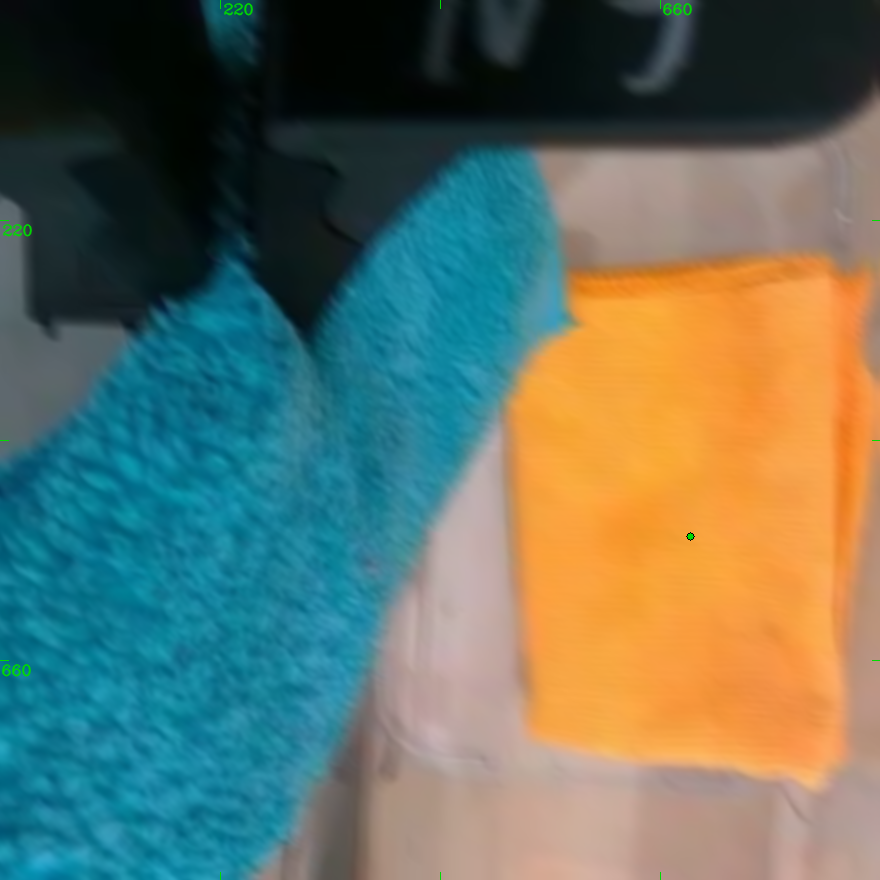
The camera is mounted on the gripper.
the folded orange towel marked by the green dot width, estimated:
4.1 inches
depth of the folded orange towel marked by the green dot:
9.4 inches
